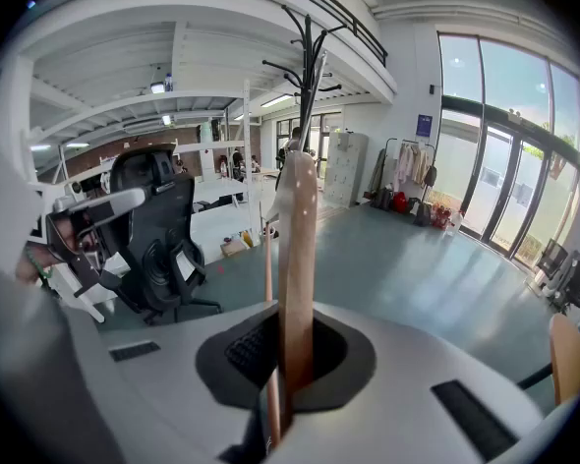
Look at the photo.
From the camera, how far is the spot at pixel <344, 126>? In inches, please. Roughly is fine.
Roughly 132 in from the viewpoint.

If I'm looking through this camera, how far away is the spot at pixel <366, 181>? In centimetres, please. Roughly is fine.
The depth is 343 cm.

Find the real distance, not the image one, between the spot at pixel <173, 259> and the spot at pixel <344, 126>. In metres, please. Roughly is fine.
That's roughly 4.54 m.

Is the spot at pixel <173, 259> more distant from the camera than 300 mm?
Yep.

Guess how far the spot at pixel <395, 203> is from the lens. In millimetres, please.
It's about 2830 mm away.

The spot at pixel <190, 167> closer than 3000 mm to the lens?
Nope.

